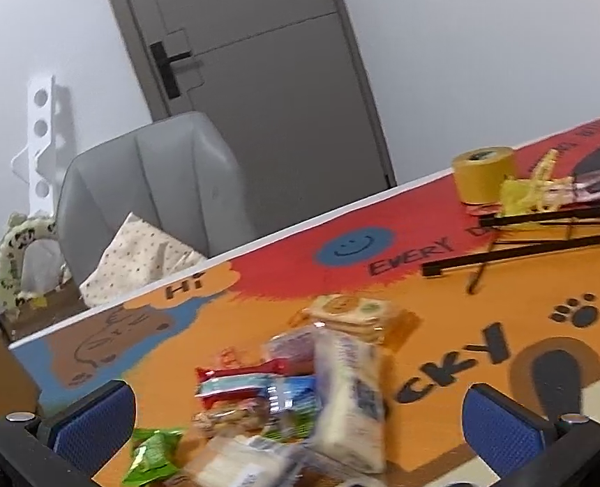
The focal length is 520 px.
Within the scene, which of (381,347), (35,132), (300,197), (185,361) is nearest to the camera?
(381,347)

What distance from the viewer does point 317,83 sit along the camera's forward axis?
6.720ft

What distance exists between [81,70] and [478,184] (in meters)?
1.732

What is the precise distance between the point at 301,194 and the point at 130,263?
114.6cm

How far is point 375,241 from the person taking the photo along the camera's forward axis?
1.958 feet

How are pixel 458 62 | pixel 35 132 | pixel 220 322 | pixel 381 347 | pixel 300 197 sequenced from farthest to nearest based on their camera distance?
pixel 300 197, pixel 35 132, pixel 458 62, pixel 220 322, pixel 381 347

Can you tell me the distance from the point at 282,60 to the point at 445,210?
5.098 ft

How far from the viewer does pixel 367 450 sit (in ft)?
0.940

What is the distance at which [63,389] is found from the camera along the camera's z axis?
0.499 meters

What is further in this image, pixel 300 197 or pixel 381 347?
pixel 300 197

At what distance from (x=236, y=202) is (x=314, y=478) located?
847 mm

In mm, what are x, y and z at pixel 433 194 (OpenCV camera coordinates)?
(176, -66, 673)

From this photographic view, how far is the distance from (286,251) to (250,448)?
0.364m

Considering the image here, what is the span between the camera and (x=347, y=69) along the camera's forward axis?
2054mm

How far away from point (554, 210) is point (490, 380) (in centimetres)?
24.8

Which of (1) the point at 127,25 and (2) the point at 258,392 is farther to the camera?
(1) the point at 127,25

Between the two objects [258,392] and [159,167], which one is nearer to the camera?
[258,392]

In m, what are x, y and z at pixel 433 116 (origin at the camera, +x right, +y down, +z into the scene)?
(0.429, -0.410, 1.610)

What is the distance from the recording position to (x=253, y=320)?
0.520 m

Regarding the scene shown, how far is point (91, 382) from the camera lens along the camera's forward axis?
0.498 m

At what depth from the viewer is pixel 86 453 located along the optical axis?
0.335 ft

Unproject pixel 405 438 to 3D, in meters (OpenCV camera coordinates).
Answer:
(0.068, 0.124, 0.314)

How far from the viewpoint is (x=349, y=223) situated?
667 mm
